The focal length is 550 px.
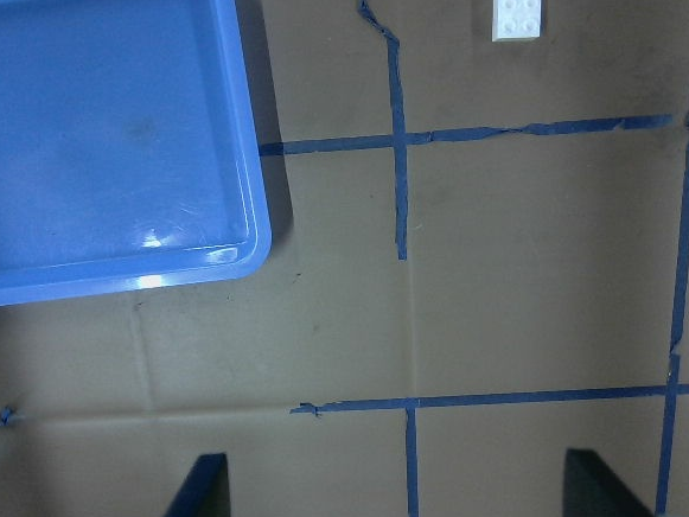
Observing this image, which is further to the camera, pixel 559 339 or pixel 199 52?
pixel 559 339

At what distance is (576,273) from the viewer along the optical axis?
0.474 meters

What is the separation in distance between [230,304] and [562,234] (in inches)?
11.62

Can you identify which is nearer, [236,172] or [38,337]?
[236,172]

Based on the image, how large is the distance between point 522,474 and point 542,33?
39.3 cm

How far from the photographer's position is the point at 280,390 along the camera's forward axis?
20.23 inches

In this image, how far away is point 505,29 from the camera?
0.411 metres

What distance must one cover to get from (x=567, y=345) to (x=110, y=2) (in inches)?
18.78

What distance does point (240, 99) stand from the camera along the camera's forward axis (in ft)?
1.382

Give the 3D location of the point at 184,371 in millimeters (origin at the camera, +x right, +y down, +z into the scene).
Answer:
(-149, 105, 514)

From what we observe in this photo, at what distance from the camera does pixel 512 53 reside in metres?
0.435

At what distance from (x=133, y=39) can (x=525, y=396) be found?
455 mm

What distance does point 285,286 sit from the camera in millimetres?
489

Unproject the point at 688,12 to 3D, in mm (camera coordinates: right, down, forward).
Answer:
(265, -190, 421)

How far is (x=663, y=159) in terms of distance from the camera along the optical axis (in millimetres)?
448

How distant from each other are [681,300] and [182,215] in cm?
43.9

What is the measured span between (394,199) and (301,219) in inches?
3.18

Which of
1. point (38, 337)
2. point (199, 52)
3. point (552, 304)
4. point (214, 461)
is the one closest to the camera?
point (214, 461)

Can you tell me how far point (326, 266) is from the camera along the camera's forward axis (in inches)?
19.00

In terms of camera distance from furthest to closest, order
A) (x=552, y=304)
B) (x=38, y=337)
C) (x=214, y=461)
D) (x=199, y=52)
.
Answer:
(x=38, y=337), (x=552, y=304), (x=199, y=52), (x=214, y=461)

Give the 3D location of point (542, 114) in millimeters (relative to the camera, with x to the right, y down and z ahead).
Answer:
(160, -116, 444)

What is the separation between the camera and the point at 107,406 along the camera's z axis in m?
0.527

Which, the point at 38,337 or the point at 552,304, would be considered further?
the point at 38,337
